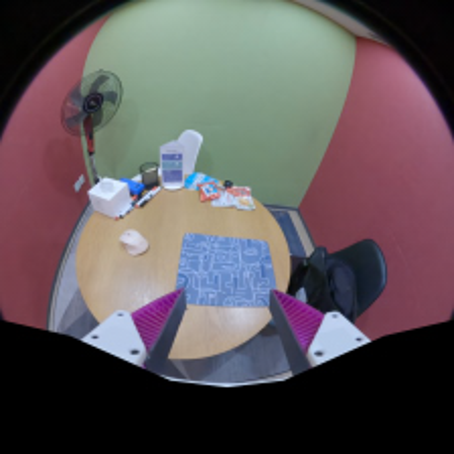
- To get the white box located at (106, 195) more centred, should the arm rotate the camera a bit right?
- No
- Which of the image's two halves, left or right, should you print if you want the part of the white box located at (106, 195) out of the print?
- Right
